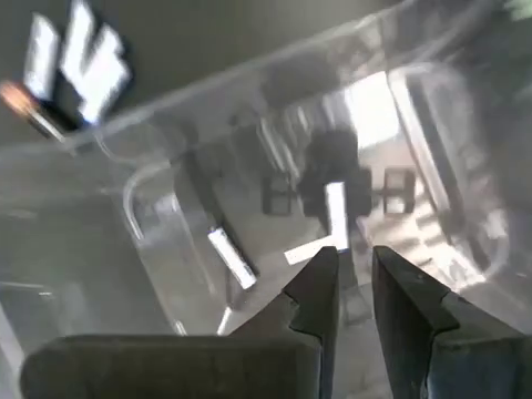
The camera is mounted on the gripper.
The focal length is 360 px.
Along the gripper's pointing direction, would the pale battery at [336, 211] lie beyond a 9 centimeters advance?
Yes.

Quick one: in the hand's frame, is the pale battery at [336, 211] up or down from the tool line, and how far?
Down 3.1 centimeters.

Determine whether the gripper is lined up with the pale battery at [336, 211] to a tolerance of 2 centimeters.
No.

